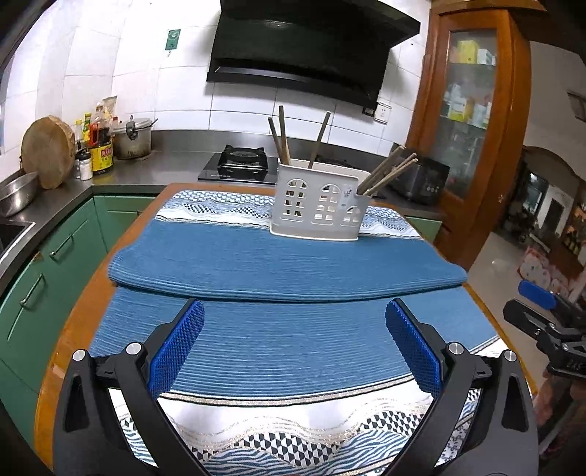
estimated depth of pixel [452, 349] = 6 centimetres
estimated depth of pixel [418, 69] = 97 centimetres
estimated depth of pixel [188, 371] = 20 centimetres
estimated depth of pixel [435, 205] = 99 centimetres
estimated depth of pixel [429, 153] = 112 centimetres
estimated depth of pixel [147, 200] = 66 centimetres
